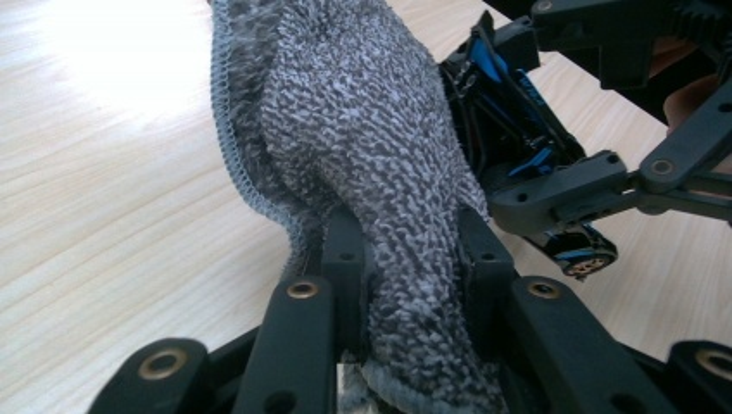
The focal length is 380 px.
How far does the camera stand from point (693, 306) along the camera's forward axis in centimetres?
26.5

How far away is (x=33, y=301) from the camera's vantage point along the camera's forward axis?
174mm

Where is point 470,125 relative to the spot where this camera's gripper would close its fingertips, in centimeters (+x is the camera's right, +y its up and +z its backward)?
(2.9, 3.8, -2.5)

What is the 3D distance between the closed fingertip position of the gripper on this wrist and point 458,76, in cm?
7.2

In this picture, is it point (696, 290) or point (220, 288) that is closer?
point (220, 288)

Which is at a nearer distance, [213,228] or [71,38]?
[213,228]

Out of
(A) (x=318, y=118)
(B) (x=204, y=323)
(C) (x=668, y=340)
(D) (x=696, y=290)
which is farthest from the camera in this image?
(D) (x=696, y=290)

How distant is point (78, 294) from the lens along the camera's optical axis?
0.589 feet

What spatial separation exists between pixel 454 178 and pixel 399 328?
41mm

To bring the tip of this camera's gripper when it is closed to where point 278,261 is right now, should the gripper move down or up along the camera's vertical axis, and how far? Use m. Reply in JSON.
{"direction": "down", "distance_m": 0.023}

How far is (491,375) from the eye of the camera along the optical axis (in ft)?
0.25

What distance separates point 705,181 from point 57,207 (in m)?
0.28

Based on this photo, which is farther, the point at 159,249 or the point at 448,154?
the point at 159,249

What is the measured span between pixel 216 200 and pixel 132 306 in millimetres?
70

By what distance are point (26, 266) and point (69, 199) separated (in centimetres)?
4.0

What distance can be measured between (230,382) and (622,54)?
7.00 inches

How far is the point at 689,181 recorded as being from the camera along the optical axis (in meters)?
0.11

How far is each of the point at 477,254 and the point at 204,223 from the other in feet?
0.59

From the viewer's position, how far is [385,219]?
0.278 feet

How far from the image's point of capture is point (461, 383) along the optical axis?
76 mm

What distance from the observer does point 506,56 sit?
0.512 ft

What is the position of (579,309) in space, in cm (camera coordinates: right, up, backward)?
(3.7, -1.8, -6.4)

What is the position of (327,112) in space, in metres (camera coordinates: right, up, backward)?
(-0.009, 0.023, -0.090)

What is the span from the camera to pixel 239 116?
4.01 inches

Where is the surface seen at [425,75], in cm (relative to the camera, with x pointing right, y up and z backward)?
(1.8, 3.9, -11.1)

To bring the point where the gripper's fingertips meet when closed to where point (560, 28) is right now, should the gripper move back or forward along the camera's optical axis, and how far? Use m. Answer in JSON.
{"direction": "forward", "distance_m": 0.035}

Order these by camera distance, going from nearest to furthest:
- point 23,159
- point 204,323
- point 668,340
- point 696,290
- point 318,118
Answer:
point 318,118 → point 204,323 → point 23,159 → point 668,340 → point 696,290
